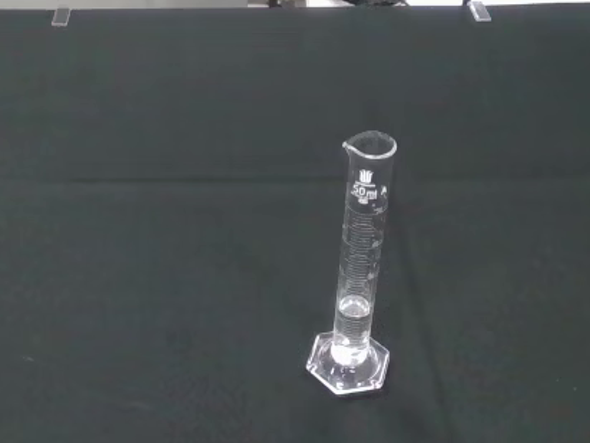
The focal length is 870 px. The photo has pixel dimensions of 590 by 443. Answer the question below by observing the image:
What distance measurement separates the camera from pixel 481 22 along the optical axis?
1044 mm

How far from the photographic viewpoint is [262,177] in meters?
0.81

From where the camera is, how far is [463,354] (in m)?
0.66

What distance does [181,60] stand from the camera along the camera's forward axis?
0.95 m

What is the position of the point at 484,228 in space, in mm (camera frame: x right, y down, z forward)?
(163, 6, 763)

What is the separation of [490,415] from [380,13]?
583 mm

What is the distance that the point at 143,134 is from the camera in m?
0.85

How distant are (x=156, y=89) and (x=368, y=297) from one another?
42.1 cm

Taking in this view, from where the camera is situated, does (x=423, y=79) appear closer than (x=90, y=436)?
No

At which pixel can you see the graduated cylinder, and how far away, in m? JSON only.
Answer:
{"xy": [355, 273], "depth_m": 0.569}

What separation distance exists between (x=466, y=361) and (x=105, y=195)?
344mm

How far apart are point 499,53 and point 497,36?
3.8 centimetres

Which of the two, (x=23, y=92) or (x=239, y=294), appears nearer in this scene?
(x=239, y=294)

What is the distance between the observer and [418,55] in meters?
0.98

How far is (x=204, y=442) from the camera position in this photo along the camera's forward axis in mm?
585

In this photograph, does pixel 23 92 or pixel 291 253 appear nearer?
pixel 291 253

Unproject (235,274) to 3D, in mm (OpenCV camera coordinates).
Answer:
(-48, 43, 707)

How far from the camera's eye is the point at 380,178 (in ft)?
1.70
